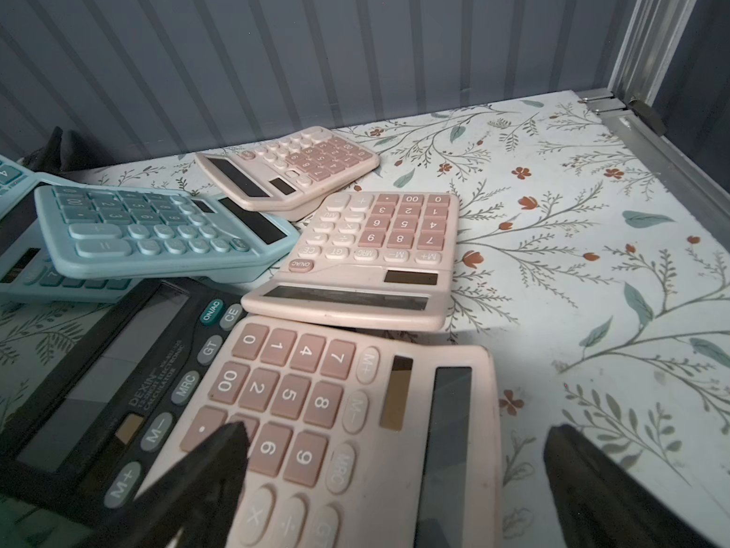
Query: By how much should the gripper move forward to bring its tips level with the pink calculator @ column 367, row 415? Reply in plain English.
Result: That'd be 0.039 meters.
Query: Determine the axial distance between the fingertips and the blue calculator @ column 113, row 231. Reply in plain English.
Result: Looks like 0.120 meters.
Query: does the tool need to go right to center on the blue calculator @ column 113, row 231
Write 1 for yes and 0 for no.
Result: 0
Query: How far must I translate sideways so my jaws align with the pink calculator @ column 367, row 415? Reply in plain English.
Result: Best guess: 0.016 meters to the left.
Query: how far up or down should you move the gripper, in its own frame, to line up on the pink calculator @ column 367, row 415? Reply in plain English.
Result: Go 0.038 meters down.
